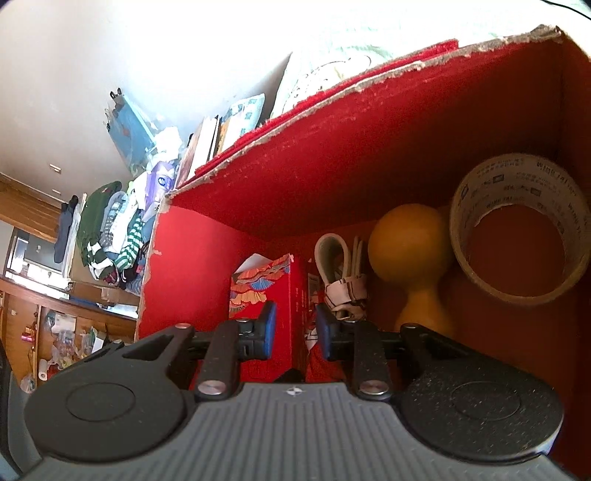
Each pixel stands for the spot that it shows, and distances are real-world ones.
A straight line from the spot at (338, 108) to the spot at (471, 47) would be 6.8cm long.
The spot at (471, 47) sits 6.7cm from the camera.
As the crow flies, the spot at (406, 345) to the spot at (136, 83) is 75.6cm.
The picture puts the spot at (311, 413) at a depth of 4.9cm.
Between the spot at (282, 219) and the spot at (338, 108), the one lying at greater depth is the spot at (282, 219).
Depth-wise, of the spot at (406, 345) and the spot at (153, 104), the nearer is the spot at (406, 345).
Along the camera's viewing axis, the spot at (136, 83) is 51.5cm out.
